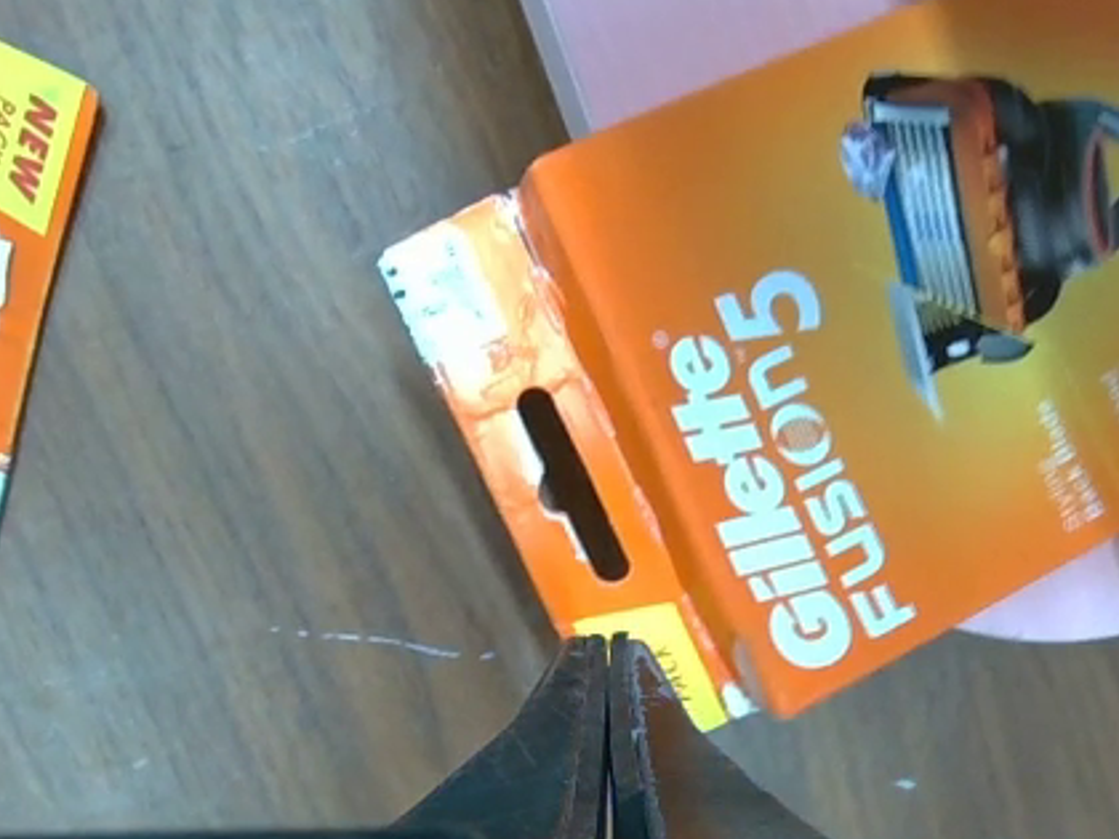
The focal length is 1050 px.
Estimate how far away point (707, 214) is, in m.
0.170
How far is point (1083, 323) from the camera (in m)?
0.185
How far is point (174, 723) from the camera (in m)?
0.205
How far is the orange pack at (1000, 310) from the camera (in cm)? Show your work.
Physical size ~ 9.8 cm
Edges: (861, 30), (1113, 535)
Size in pixels = sqrt((1113 - 861)**2 + (535 - 30)**2) = 564 px
Distance = focal length * physical size / size in pixels = 1050 * 9.8 / 564 = 18.2 cm
